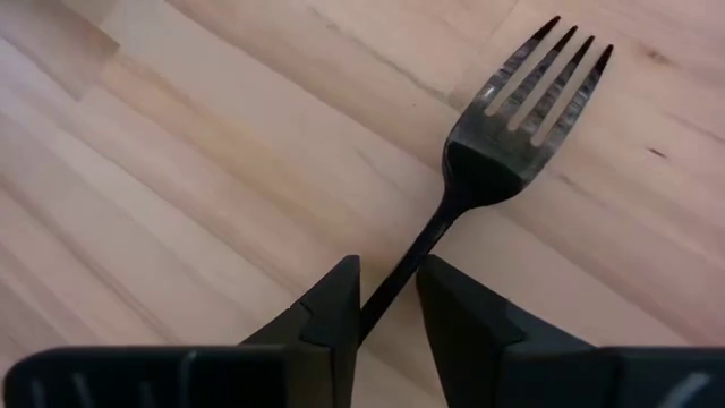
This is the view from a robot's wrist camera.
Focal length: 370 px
Query: If the goal is to get the dark metal fork at x=487, y=154 nearer the photo's vertical midline, should I tap its right or left side?
Result: right
Query: Which side edge, right or left, could the dark metal fork at x=487, y=154 reach with the shorter sideways trip?
Result: right
